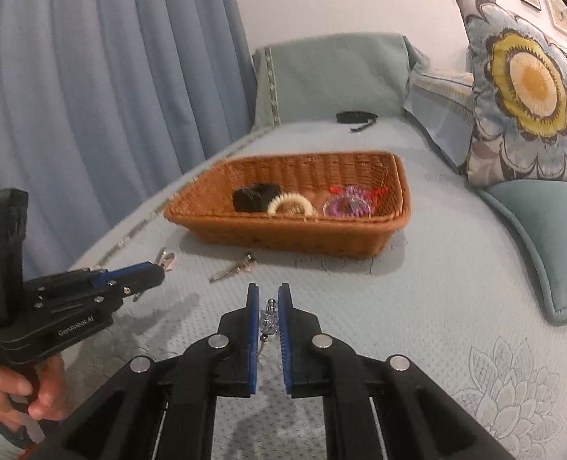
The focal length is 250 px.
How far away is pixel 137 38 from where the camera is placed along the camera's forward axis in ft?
1.706

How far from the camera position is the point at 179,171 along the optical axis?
810mm

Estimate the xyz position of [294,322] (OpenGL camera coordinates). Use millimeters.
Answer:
(4, -35, -90)

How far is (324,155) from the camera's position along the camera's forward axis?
0.366 metres

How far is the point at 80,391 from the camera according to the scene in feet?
0.496

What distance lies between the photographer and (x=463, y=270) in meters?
0.217

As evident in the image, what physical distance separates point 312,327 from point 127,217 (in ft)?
1.916

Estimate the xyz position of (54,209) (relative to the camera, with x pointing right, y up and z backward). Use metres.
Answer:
(-0.556, 0.053, -0.422)

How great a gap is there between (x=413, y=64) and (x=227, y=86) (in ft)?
3.024

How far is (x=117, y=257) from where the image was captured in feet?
1.149

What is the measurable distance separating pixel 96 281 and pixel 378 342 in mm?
236

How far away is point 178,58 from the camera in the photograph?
27.49 inches

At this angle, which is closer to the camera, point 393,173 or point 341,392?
point 341,392

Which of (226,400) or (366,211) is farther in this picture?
(366,211)

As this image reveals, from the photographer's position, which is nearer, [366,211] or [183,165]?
[366,211]

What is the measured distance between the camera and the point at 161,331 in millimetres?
215

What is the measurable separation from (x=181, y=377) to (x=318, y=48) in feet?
4.324

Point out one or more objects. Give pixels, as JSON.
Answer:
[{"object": "crystal bead bracelet", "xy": [269, 320]}]
